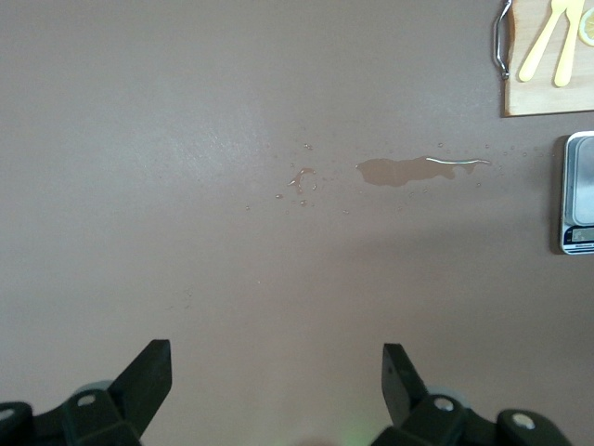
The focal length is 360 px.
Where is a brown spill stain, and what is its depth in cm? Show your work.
Position in the image: (380, 171)
Edge pixels: (423, 156), (424, 178)
Apparent size = sqrt((424 - 423)^2 + (178 - 156)^2) = 22 px
Real size ≈ 3.7 cm
Distance from the camera = focal length * real size / apparent size = 360 * 3.7 / 22 = 60.5 cm
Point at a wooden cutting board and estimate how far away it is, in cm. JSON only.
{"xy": [536, 97], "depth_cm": 57.0}
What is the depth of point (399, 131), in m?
0.596
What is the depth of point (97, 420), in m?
0.099
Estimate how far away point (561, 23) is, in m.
0.548
